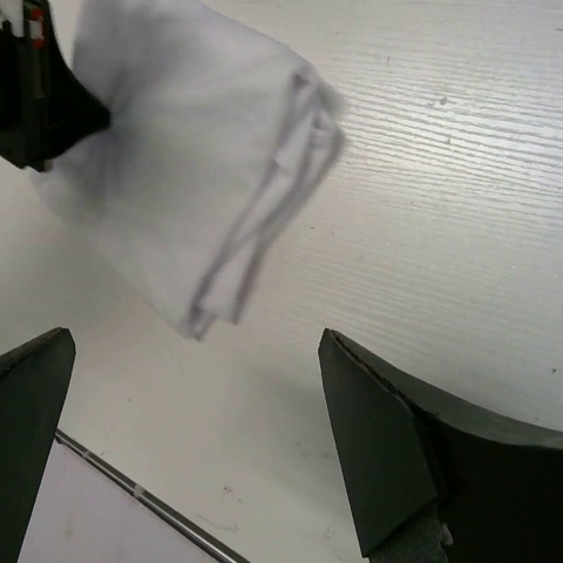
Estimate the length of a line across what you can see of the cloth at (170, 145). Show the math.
True size ≈ 20.4 cm
Edge pixels: (104, 255), (242, 26)
Size in pixels = √((242 - 104)² + (255 - 26)²) = 267 px
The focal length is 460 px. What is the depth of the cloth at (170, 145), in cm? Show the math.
Distance = focal length · true size / size in pixels = 460 · 20.4 / 267 = 35.1 cm
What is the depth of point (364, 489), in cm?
10.7
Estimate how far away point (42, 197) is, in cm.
43.0
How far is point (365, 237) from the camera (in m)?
0.279
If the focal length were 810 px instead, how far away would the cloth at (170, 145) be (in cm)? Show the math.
Distance = focal length · true size / size in pixels = 810 · 20.4 / 267 = 61.9 cm
